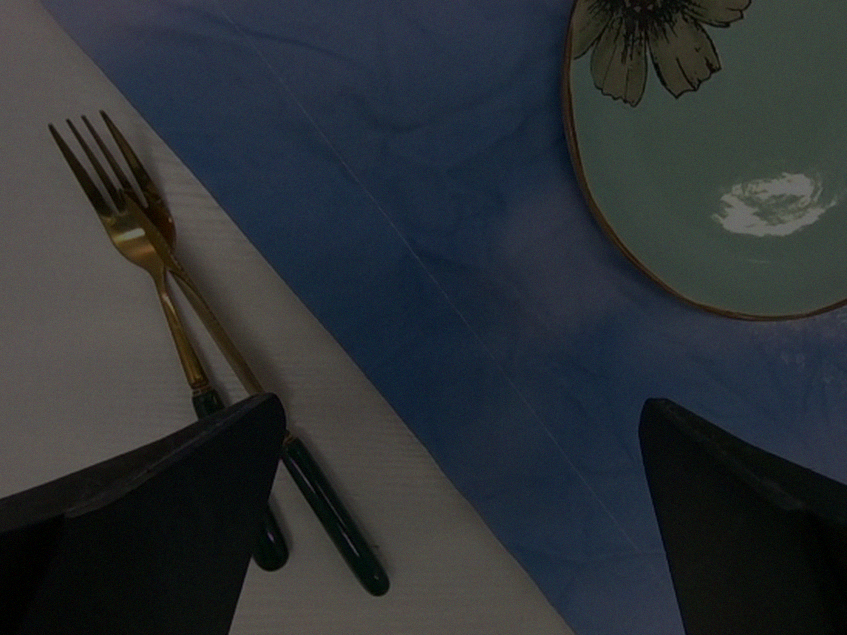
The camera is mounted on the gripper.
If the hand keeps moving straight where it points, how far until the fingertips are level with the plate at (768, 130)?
16.1 centimeters
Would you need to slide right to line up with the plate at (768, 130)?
yes
